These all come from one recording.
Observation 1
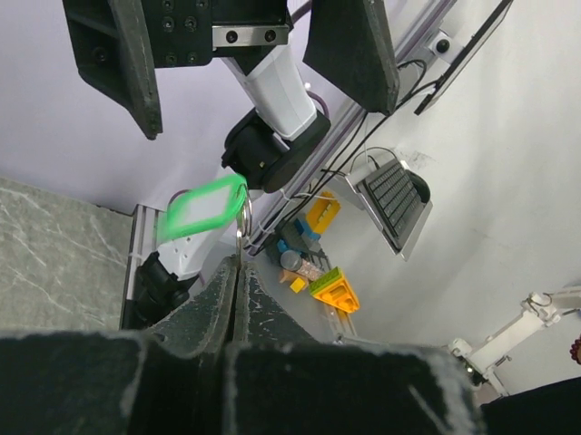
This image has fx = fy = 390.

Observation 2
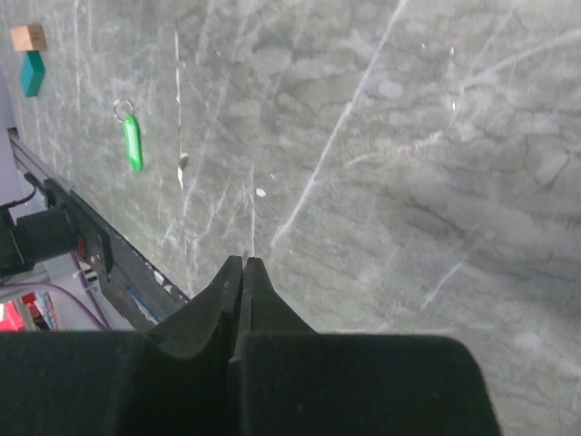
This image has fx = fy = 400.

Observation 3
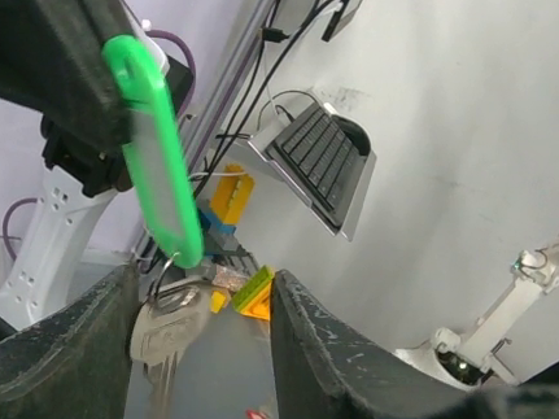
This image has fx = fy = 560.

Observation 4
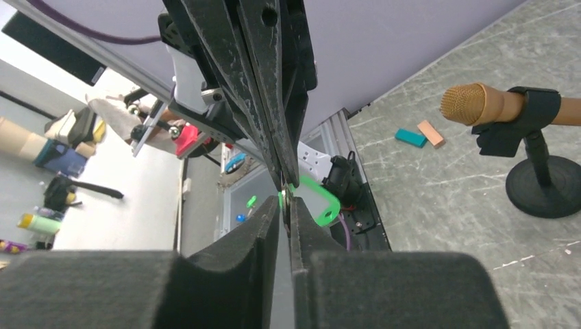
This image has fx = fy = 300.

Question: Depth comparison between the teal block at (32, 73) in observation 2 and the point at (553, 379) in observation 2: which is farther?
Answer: The teal block at (32, 73) in observation 2

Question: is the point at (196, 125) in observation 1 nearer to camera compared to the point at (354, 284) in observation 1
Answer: Yes

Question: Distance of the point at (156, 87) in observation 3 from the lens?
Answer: 0.10 m

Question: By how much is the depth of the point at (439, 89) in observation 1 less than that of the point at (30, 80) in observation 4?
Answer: 1.92 m

